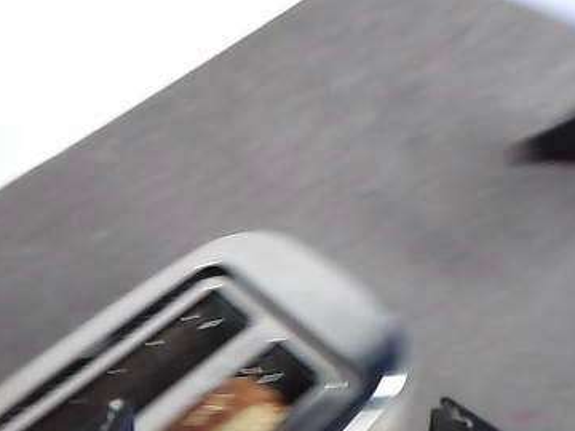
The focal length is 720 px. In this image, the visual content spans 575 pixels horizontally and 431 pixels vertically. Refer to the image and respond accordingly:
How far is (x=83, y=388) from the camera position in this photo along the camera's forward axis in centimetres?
38.0

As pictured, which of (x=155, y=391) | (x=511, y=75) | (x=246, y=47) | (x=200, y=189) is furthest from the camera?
(x=246, y=47)

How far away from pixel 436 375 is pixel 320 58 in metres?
0.439

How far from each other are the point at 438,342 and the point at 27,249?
38.4 cm

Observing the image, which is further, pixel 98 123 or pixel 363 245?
pixel 98 123

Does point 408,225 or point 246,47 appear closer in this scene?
point 408,225

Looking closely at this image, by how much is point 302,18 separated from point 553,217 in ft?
1.372

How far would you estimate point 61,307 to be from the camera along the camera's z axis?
0.628 metres

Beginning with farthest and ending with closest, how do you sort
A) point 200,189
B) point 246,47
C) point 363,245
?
point 246,47, point 200,189, point 363,245

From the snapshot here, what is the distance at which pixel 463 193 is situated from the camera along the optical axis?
2.315ft

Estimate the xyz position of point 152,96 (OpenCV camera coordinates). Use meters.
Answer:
(-0.152, -0.134, 0.834)

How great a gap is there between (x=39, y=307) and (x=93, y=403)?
27.1 centimetres

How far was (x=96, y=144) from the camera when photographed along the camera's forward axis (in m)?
0.779

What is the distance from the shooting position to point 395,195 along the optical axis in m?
0.709

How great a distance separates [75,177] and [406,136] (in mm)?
343

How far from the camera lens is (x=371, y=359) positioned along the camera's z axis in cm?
37.1

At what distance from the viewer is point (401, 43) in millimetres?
881

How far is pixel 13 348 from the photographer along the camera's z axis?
0.602 meters

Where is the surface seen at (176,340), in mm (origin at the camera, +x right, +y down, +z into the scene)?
(-63, 72, 409)

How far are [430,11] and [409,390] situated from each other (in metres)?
0.537

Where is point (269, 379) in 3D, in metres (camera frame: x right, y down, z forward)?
(-0.010, 0.087, 0.377)

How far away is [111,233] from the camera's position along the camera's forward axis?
2.255 ft

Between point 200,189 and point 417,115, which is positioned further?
point 417,115
